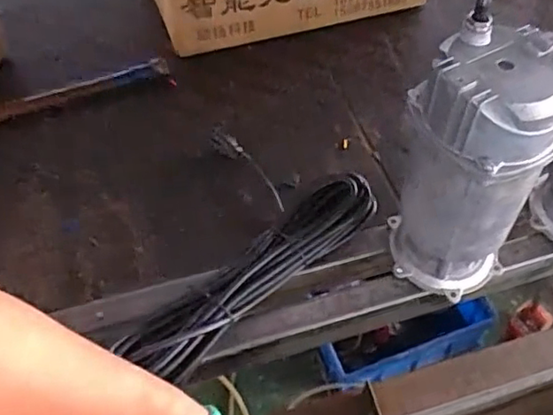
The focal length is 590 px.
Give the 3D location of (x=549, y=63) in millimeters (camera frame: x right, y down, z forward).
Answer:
(231, -121, 470)

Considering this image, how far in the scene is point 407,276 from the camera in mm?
684

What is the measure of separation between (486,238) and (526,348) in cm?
14.1

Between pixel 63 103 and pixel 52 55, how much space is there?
0.224 metres

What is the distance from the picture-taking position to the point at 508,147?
1.545 feet

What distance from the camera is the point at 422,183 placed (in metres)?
0.557

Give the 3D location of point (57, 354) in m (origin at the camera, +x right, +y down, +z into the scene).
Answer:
(-0.146, 0.097, 0.429)

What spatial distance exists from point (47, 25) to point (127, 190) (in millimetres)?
477

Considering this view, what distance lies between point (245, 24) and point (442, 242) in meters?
0.513

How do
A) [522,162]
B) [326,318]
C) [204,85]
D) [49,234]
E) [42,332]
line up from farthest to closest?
[204,85]
[49,234]
[326,318]
[522,162]
[42,332]

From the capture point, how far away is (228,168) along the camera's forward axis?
820mm

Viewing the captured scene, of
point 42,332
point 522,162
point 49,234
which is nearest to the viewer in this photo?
point 42,332

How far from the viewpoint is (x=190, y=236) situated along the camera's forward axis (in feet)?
2.409

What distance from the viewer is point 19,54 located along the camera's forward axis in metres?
1.067

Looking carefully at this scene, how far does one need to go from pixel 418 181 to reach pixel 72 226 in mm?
429

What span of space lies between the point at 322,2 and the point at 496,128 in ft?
1.834

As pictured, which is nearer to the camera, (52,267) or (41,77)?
(52,267)

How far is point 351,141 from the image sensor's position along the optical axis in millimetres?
830

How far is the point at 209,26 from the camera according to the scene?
0.920 meters

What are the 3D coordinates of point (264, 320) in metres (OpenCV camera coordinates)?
(-0.011, 0.121, 0.660)

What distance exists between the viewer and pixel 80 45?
1062 mm

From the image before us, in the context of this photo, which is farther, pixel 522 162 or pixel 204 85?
pixel 204 85
